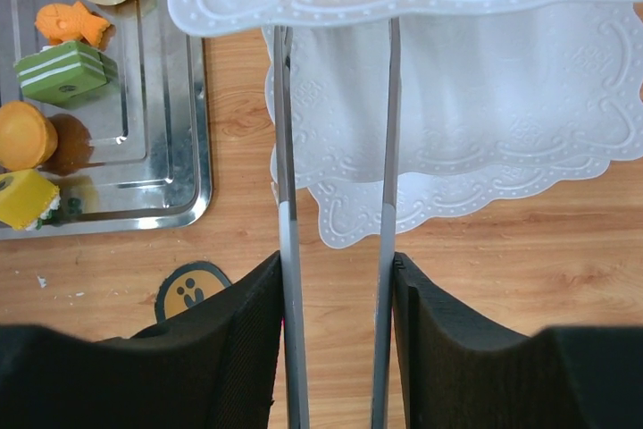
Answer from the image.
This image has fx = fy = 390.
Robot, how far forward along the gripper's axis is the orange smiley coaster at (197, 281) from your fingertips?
Around 10 centimetres

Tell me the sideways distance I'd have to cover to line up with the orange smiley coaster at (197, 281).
Left by 14 centimetres

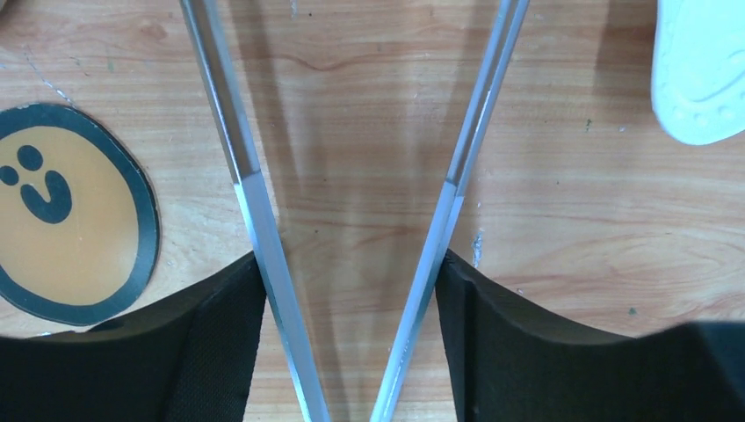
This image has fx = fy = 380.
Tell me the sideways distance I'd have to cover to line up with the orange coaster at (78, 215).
Left by 11 centimetres

